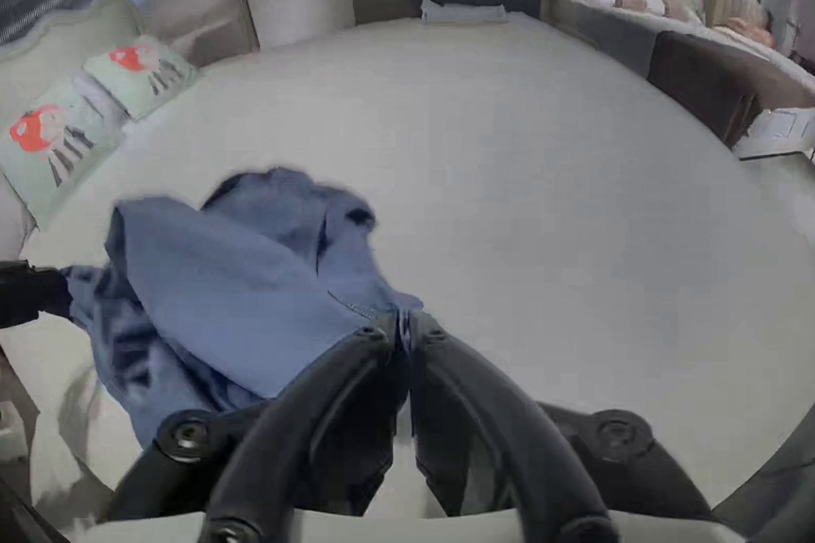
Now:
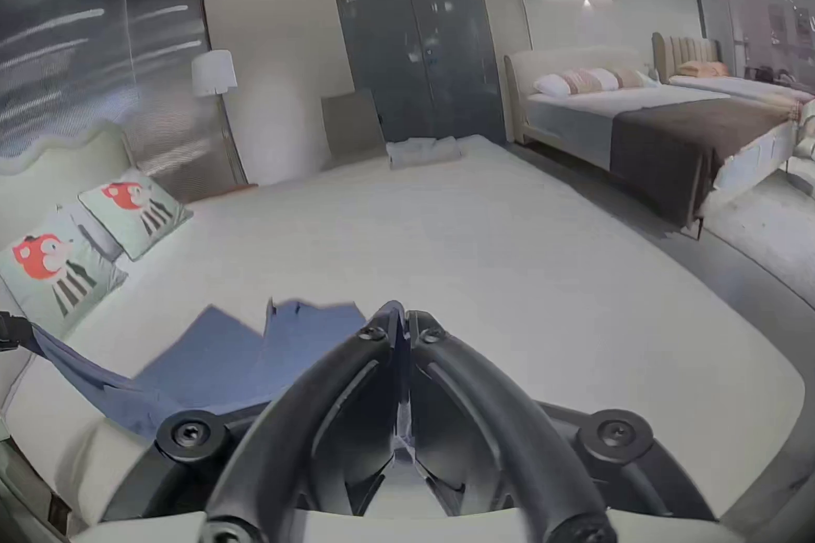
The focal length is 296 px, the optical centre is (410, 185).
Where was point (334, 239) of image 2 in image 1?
[359, 72]
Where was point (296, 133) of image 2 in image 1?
[318, 5]
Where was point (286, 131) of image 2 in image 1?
[308, 3]
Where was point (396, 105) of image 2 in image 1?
out of view
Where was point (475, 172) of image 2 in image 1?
[517, 35]
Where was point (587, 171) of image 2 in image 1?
hidden
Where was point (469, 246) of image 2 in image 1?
[515, 84]
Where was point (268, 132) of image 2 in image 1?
[288, 4]
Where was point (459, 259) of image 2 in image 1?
[506, 93]
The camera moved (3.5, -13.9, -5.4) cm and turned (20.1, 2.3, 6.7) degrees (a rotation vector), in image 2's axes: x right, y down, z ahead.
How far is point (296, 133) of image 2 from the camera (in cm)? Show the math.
Match in image 1: (318, 5)
Lens distortion: too large to triangulate
Depth by eye ≈ 278.7 cm
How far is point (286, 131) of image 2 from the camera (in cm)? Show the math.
Match in image 1: (308, 3)
Lens distortion: too large to triangulate
Depth by eye ≈ 276.5 cm
